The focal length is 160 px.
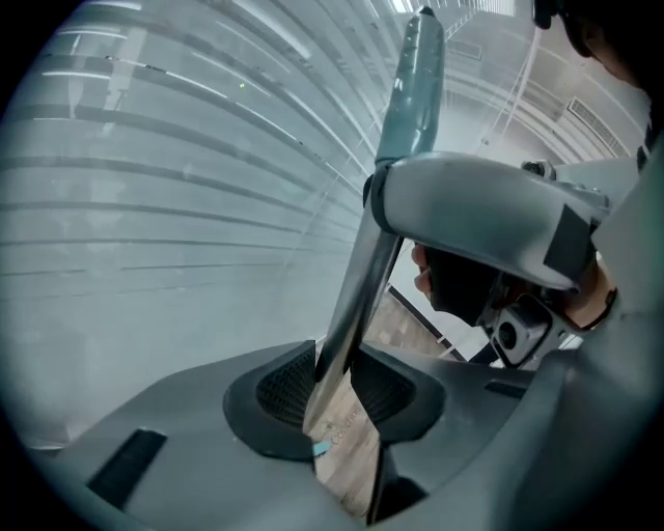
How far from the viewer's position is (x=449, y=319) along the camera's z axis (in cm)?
156.3

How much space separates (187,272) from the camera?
4.95 inches

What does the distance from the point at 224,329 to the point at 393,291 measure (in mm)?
1956

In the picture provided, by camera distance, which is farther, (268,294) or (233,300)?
(268,294)

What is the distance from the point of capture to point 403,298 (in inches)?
73.13

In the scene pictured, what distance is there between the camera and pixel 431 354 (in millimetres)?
1273

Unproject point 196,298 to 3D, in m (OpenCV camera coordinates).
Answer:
(-0.161, 0.039, 0.148)

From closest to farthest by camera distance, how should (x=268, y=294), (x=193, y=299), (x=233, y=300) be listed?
1. (x=193, y=299)
2. (x=233, y=300)
3. (x=268, y=294)

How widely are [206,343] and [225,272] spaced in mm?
147

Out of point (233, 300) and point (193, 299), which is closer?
point (193, 299)

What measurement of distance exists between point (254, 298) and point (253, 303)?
0.49 inches

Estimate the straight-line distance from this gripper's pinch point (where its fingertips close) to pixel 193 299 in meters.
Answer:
0.176

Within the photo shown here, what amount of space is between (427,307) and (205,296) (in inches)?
81.74

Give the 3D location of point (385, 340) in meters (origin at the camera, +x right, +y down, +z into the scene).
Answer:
(0.383, 0.559, 1.062)

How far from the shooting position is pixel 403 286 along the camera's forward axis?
1847mm

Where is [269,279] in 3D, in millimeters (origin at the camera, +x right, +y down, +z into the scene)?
(-98, 22, 227)

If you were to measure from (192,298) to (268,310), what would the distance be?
0.142 metres

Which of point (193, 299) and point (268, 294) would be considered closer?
point (193, 299)

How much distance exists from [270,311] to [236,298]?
9.3 cm

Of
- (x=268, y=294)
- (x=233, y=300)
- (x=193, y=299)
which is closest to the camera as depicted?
(x=193, y=299)

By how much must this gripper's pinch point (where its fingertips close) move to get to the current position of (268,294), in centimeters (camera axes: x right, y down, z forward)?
(-11.6, -0.6, 13.5)

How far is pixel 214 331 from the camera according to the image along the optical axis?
0.647ft

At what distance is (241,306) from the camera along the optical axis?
0.702 feet

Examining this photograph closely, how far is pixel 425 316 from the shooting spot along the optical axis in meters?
1.704

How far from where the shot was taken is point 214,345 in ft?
0.697
